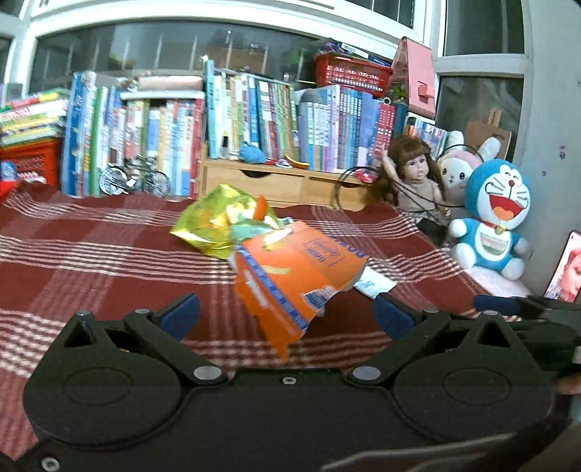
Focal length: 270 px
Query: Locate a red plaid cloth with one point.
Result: (90, 260)
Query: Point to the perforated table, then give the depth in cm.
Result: I can't tell, because I don't see any perforated table.
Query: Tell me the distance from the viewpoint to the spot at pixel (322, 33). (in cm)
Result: 65.8 cm
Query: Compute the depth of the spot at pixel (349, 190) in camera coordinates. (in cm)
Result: 67.4 cm
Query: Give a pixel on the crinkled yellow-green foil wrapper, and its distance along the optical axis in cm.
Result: (214, 221), 35.8 cm
